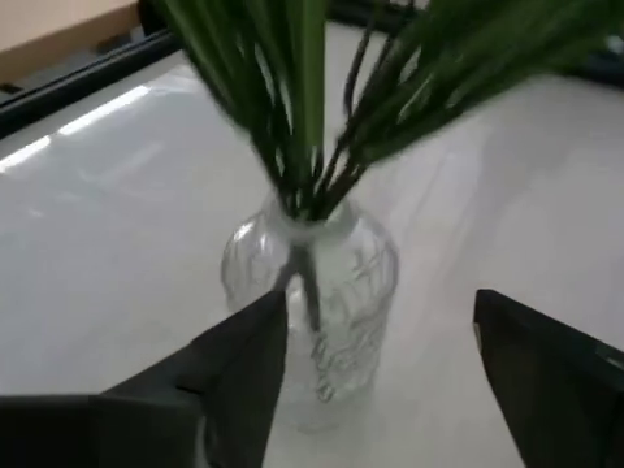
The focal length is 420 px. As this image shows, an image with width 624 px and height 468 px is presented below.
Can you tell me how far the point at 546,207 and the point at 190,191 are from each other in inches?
11.26

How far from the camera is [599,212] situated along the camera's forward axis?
12.53 inches

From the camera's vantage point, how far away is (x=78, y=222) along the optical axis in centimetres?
32.0

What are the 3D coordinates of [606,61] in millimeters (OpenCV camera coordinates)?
(340, -199, 460)

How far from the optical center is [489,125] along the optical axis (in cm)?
41.1

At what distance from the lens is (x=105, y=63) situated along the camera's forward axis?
44.7 centimetres

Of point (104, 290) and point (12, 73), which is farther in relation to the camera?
point (12, 73)

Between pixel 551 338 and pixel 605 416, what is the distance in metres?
0.018

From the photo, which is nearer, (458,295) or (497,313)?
(497,313)

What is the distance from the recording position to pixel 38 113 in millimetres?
395

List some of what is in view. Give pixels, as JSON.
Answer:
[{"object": "clear glass vase", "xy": [311, 324]}]

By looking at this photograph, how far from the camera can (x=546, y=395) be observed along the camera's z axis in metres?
0.071

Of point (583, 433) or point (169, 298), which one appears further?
point (169, 298)

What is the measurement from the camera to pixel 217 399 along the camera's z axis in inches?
2.53

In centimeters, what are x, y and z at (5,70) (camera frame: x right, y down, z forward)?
(-28.3, -15.1, 41.0)

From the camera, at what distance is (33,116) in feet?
1.289

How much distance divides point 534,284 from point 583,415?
23.3 cm
